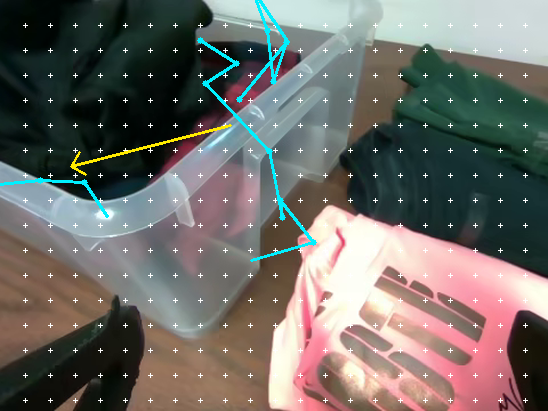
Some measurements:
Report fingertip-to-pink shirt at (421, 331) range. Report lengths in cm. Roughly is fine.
My estimate: 12 cm.
